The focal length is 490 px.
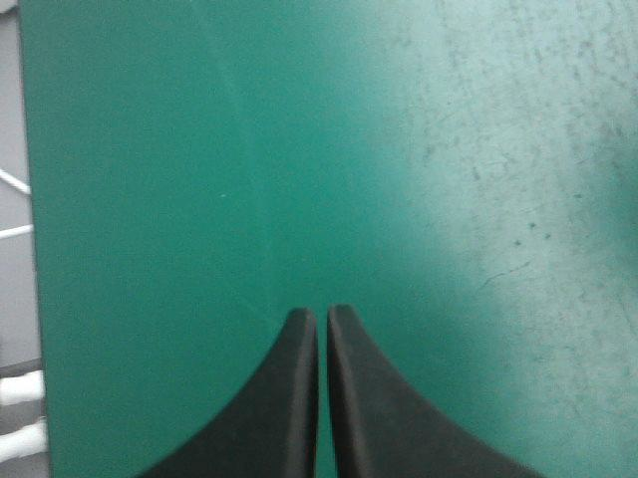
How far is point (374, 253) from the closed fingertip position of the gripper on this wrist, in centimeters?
20.4

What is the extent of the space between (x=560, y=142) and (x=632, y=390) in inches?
5.66

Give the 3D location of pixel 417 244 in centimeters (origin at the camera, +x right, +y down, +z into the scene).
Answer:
(6.5, 1.9, 31.4)

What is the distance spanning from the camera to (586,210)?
0.288 m

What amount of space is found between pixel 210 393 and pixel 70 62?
0.296 meters

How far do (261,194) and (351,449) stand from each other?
0.951 feet

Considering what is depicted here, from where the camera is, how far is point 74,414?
370mm

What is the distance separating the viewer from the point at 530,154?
0.989ft

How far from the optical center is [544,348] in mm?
286

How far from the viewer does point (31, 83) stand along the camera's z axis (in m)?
0.428

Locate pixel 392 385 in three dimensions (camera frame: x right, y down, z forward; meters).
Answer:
(0.013, 0.028, 0.081)

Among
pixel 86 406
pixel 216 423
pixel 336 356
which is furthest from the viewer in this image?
pixel 86 406

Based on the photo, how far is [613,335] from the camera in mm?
277

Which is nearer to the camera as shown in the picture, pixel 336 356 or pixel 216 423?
pixel 216 423

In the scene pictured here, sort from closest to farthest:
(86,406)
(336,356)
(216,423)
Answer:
(216,423), (336,356), (86,406)

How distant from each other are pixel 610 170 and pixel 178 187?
285 millimetres

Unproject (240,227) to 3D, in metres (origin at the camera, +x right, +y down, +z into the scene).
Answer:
(-0.053, 0.009, 0.351)

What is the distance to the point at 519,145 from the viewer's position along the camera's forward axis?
0.304 m

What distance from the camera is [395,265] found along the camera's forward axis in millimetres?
316

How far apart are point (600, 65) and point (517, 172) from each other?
0.258 feet

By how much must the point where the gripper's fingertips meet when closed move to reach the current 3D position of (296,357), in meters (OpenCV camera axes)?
(-0.005, -0.005, -0.029)

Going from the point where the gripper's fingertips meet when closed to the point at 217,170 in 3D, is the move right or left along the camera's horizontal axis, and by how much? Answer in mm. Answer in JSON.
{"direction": "left", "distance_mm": 74}

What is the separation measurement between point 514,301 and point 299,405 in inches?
9.81

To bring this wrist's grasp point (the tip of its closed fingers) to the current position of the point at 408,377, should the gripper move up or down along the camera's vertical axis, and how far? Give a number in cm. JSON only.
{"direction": "down", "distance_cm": 6.9}

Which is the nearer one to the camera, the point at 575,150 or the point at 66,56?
the point at 575,150

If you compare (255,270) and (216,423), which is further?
(255,270)

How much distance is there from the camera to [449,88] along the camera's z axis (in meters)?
0.322
